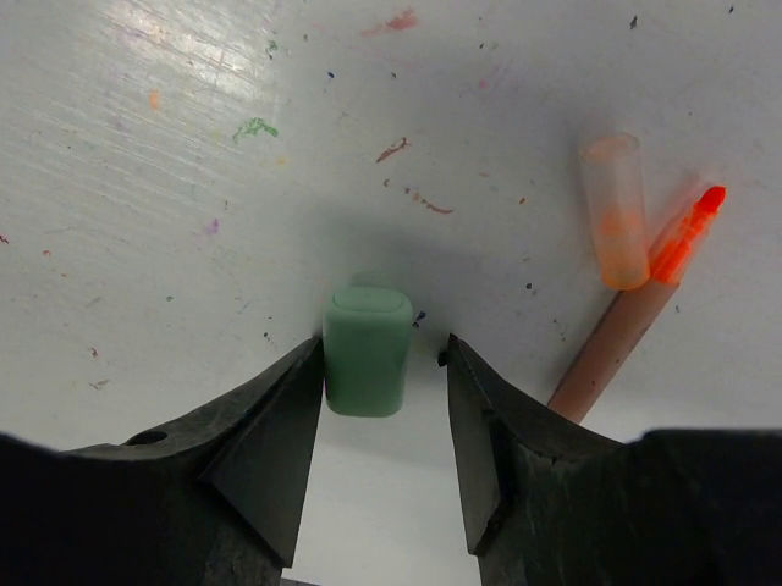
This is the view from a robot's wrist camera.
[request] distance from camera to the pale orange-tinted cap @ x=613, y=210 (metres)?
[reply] Around 0.115 metres.
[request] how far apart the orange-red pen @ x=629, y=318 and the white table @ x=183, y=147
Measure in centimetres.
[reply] Around 12.5 centimetres.
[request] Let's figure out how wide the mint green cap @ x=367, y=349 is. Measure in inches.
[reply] Around 0.9 inches.
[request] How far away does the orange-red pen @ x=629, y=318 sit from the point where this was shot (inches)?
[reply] Around 5.3 inches.
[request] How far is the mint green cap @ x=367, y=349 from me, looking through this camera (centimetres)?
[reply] Around 12.9 centimetres.
